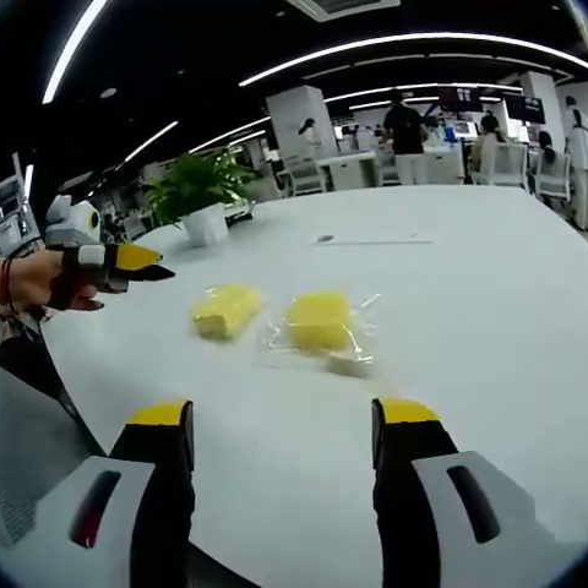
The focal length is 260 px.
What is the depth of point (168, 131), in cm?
477.9
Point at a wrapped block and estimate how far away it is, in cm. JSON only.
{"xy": [319, 321], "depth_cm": 29.2}
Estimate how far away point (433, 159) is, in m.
2.246
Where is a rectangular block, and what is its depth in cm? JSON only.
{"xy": [226, 309], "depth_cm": 37.1}
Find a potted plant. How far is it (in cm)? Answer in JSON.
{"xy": [202, 196], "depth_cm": 76.8}
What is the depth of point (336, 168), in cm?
295.5
